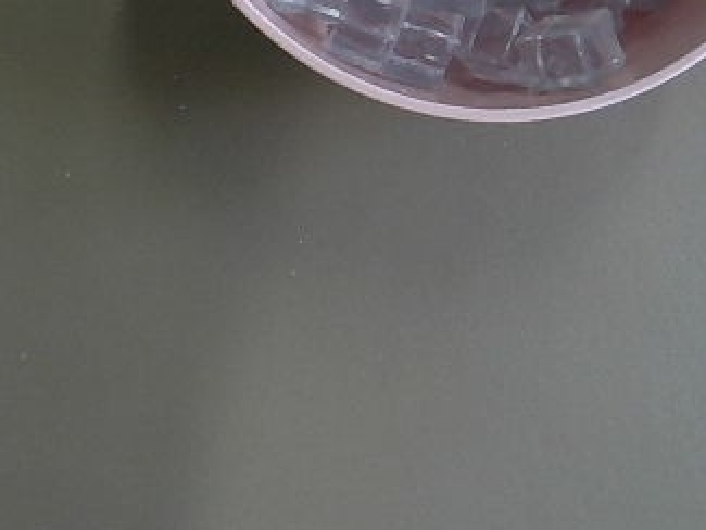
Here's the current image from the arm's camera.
Relative to the camera, point <450, 513> sits at a depth of 37.8 cm.
In the real scene, point <229, 24> and point <79, 487> are separated by 17.9 cm, point to point.
The camera is separated from point <79, 487> by 37.0 cm.
